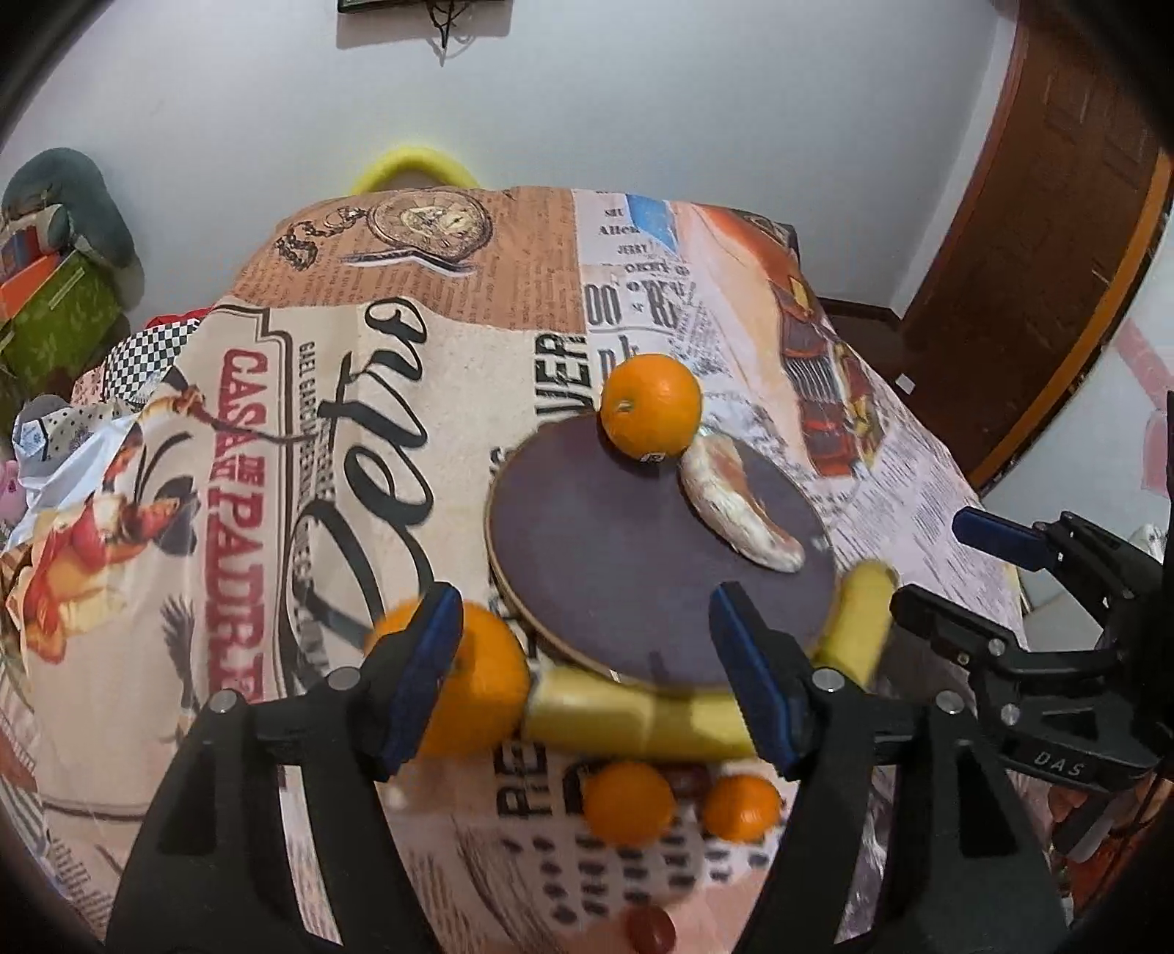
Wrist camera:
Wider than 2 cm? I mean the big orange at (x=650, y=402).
Yes
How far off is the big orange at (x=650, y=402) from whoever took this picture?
About 24.8 cm
